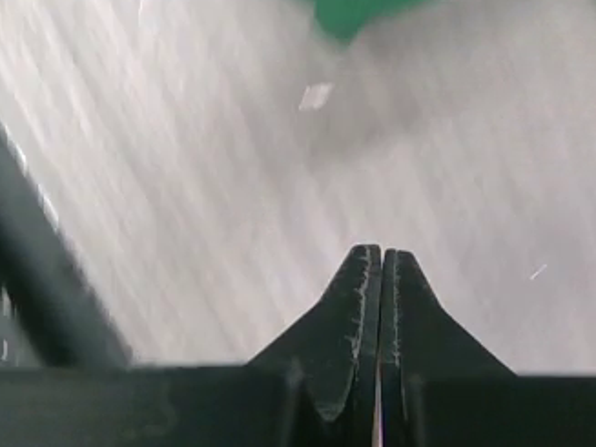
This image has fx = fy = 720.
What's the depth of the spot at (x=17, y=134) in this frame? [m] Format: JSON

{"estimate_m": 0.239}

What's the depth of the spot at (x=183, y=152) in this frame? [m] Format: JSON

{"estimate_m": 0.241}

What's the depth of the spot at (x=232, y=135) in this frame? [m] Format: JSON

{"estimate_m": 0.239}

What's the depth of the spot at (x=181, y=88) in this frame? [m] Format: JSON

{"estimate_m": 0.233}

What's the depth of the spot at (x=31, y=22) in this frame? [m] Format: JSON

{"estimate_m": 0.226}

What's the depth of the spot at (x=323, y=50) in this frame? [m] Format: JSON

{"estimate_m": 0.228}

